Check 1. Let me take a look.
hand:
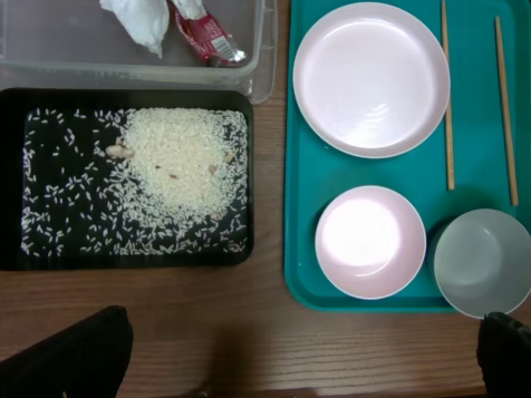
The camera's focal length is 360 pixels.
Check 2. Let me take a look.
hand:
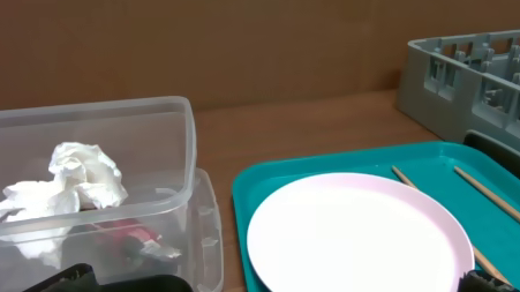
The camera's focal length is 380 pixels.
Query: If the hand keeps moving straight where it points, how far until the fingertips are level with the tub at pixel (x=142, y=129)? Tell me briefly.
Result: About 281 millimeters.
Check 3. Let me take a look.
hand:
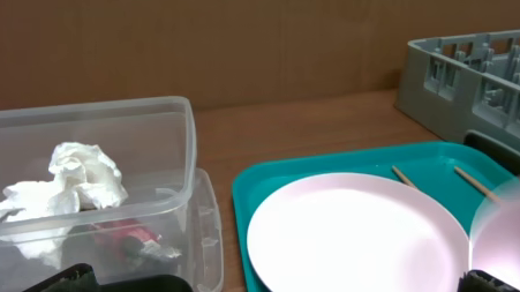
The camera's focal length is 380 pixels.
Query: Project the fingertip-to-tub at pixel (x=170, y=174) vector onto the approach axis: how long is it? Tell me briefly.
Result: 292 millimeters or so.
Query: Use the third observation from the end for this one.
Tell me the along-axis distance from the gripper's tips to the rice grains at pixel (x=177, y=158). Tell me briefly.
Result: Close to 317 millimeters.
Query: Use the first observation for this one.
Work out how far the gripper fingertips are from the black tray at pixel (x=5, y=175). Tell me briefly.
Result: My estimate: 434 millimeters.
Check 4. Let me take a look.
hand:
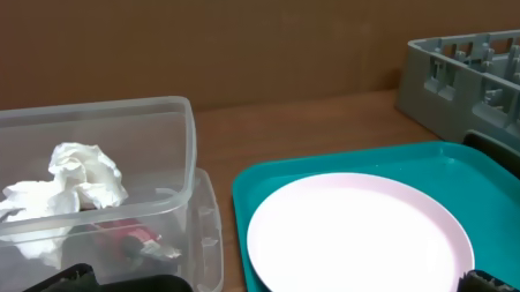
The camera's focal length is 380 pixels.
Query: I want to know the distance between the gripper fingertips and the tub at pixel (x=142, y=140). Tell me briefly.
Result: approx 328 millimeters
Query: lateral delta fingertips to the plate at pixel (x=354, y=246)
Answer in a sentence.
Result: It comes to 66 millimeters to the right.
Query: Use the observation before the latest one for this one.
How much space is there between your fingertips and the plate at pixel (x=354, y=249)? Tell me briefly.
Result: About 249 millimeters straight-line.
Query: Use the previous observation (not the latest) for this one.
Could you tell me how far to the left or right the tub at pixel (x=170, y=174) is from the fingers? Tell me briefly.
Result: About 123 millimeters to the left.
